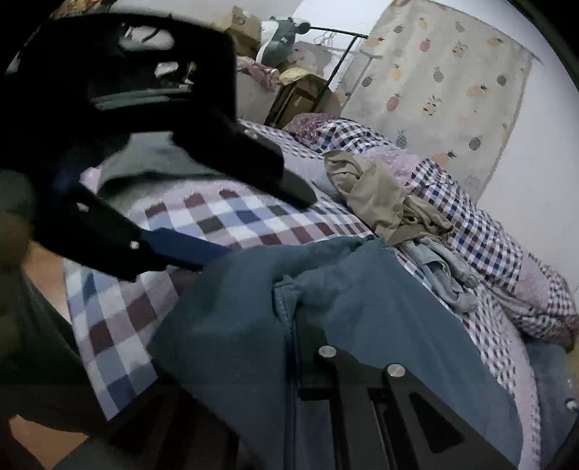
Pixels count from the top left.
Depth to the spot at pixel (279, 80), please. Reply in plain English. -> Maybe 108.7 centimetres.
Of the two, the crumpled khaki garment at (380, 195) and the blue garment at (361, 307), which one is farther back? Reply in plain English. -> The crumpled khaki garment is deeper.
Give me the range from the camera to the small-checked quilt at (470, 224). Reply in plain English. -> I'd say 63.8 centimetres.
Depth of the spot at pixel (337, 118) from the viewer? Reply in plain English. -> I'd say 96.1 centimetres.
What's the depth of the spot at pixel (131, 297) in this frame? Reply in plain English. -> The depth is 14.8 centimetres.
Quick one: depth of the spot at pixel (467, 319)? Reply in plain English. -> Around 32.7 centimetres.
